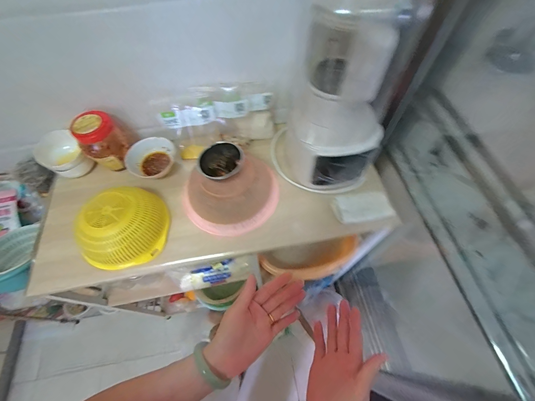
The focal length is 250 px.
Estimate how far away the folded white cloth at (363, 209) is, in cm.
63.6
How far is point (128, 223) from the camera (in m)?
0.534
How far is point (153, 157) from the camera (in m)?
0.683
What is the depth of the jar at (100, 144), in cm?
67.5
